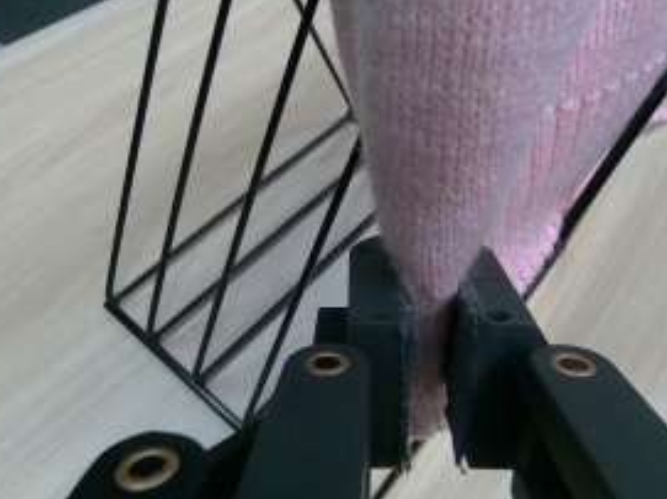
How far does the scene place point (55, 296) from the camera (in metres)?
0.278

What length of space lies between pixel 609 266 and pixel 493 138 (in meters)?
0.270

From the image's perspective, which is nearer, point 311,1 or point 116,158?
point 311,1

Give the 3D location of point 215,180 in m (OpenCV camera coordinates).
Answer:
(-0.069, -0.041, 0.323)

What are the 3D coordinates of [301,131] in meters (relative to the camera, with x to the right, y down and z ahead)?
(-0.020, -0.077, 0.348)

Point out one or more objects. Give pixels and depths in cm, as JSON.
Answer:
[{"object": "rack", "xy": [215, 197], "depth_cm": 31.5}, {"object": "cloth", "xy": [488, 99], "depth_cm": 6.5}]

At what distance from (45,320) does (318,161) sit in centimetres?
17.2

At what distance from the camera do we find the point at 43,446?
0.782ft

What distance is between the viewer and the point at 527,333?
72 millimetres

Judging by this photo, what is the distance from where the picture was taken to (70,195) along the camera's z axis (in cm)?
31.3

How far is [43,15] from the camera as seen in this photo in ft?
5.114

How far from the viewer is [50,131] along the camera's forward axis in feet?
1.117

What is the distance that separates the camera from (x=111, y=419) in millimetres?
245

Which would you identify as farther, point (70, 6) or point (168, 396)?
point (70, 6)

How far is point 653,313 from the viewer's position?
11.12 inches

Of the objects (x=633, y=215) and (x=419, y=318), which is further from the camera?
(x=633, y=215)

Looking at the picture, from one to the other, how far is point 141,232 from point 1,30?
1.571 meters

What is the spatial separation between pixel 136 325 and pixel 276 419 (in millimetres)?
223
